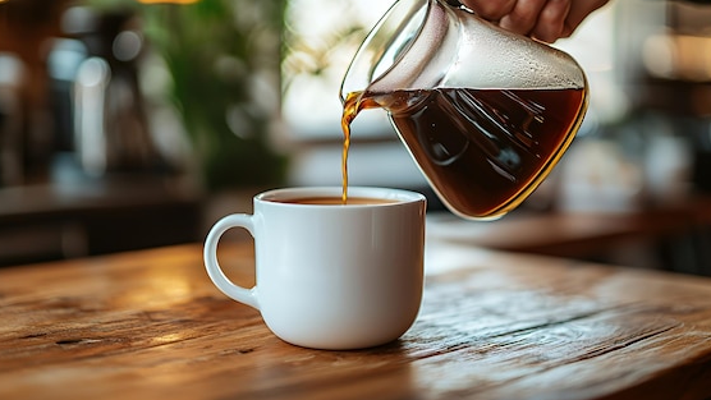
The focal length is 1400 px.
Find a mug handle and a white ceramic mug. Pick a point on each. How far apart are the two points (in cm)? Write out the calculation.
Mug handle: pixel (215, 262), depth ≈ 78.1 cm
White ceramic mug: pixel (331, 266), depth ≈ 73.1 cm
Difference across the image ≈ 6.6 cm
Depth difference = 78.1 − 73.1 = 5.0 cm
Total distance = √(difference across the image² + depth difference²) = √(6.6² + 5.0²) = 8.3 cm
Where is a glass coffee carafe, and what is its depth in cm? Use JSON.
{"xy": [468, 99], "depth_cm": 75.6}
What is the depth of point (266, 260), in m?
0.755
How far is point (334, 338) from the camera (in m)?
0.732
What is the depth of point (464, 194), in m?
0.788
